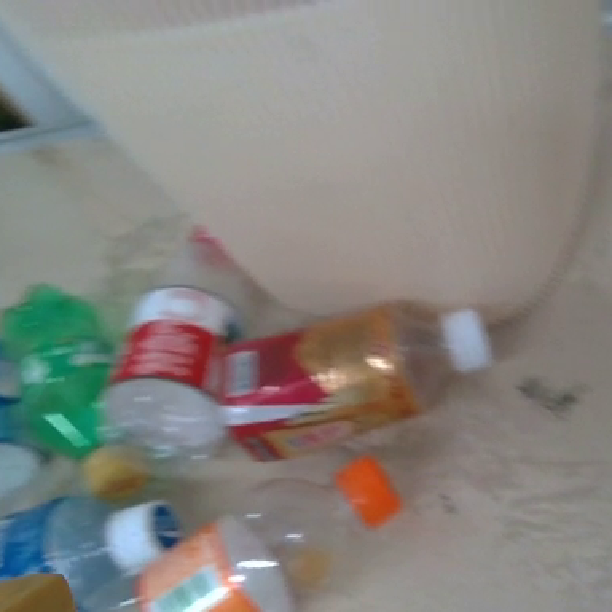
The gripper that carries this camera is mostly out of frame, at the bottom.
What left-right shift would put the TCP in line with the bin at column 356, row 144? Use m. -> 0.013 to the left
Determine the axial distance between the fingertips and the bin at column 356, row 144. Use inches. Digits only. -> 6.9
